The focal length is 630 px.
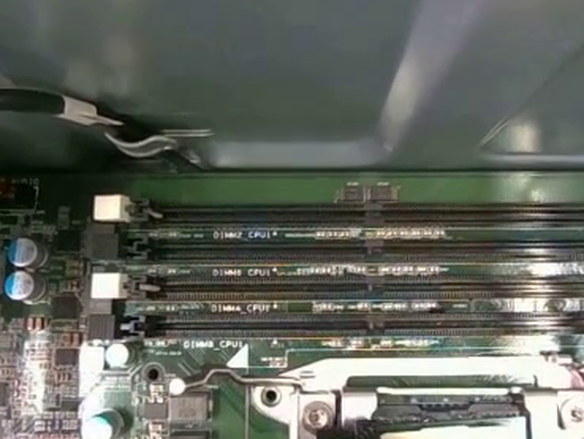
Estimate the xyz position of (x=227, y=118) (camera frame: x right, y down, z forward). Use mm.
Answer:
(-16, -24, 152)

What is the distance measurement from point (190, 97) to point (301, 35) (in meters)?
0.04

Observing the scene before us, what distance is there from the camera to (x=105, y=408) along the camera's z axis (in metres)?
0.17

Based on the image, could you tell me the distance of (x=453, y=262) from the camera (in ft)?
0.58

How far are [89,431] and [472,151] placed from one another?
0.407 ft

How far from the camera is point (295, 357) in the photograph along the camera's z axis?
0.17 m

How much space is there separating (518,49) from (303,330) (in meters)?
0.10

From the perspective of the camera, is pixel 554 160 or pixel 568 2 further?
pixel 554 160

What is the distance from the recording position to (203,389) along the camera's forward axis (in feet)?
0.57

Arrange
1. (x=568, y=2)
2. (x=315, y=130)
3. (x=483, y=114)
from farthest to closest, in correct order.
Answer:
(x=315, y=130) → (x=483, y=114) → (x=568, y=2)

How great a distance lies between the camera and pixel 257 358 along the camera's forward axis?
174mm

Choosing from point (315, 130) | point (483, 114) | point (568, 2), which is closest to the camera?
point (568, 2)

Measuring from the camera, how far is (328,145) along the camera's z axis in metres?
0.17

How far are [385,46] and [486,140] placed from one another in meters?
0.06

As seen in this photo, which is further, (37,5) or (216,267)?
(216,267)

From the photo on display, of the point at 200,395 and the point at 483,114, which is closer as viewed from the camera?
the point at 483,114

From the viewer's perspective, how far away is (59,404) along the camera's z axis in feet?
0.57

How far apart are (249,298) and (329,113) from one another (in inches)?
2.29

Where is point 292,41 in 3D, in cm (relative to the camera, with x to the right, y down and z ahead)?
(0.0, -3.1, 11.0)

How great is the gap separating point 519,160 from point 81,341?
13.3 centimetres

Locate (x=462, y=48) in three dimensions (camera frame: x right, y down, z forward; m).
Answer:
(0.029, -0.029, 0.107)

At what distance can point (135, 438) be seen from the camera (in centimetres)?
17.1

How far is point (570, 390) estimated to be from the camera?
0.17 m
